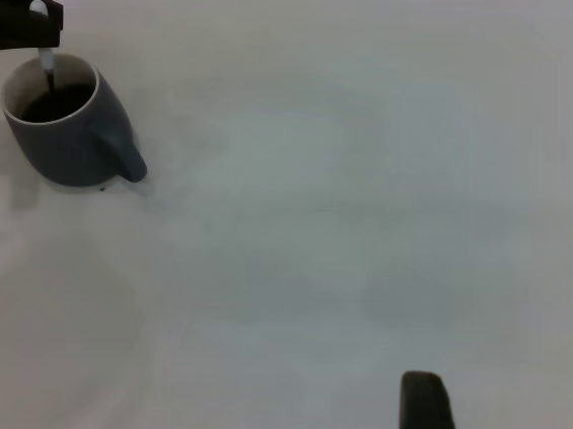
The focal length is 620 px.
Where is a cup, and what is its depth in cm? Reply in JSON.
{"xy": [82, 148], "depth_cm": 53.8}
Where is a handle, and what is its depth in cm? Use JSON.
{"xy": [118, 148], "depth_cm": 54.7}
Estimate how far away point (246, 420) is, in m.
0.469
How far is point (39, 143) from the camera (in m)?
0.528
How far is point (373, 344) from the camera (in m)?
0.498
